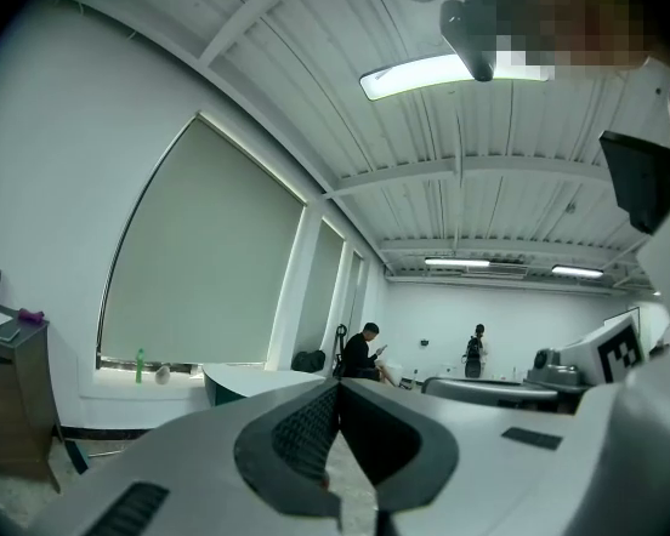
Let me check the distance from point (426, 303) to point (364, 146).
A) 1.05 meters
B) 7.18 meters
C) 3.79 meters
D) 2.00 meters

C)

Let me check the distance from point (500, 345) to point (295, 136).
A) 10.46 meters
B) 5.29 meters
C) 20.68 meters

B)

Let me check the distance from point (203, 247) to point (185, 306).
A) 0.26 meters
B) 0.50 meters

B)

